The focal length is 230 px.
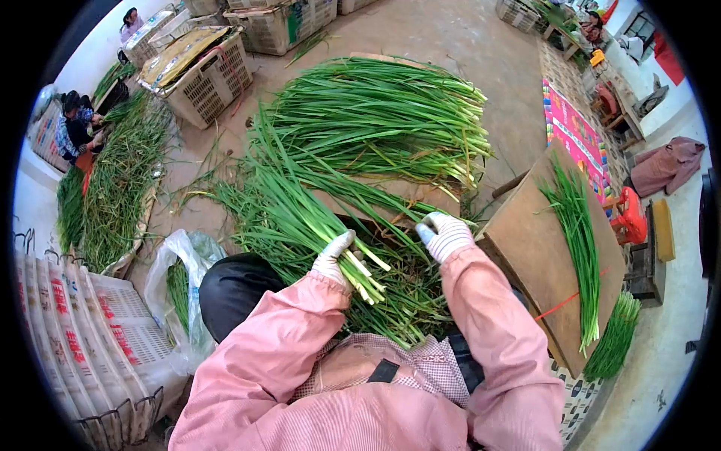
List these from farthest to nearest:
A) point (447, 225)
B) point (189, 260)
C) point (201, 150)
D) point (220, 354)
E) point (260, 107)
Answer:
point (201, 150) > point (189, 260) > point (260, 107) > point (447, 225) > point (220, 354)

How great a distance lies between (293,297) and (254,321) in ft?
0.23

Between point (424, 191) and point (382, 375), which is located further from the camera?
point (424, 191)

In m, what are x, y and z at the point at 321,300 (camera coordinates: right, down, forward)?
(-0.065, 0.104, 0.313)

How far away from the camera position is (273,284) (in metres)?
0.40

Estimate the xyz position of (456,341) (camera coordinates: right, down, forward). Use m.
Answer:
(0.174, 0.224, 0.387)

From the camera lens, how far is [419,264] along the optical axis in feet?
1.85

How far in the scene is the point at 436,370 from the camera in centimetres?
35.4

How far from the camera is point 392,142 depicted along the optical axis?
17.49 inches

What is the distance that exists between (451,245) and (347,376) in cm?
27.4

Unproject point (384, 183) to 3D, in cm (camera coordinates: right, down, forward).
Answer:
(3.7, -9.1, 47.7)

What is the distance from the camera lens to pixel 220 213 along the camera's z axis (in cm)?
78.0

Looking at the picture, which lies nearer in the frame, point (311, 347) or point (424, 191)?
point (311, 347)

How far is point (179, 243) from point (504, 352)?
0.93 m

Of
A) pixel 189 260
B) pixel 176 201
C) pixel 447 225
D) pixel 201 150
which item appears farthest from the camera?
pixel 201 150

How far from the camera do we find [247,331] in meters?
0.27

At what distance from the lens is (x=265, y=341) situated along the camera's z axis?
10.29 inches

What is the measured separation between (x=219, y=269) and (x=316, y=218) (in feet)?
0.65

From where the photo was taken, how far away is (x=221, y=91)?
2.776 ft

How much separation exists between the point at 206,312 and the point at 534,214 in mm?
687

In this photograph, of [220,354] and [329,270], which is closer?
[220,354]

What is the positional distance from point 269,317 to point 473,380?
37.5cm

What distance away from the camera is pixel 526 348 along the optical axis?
21.9cm
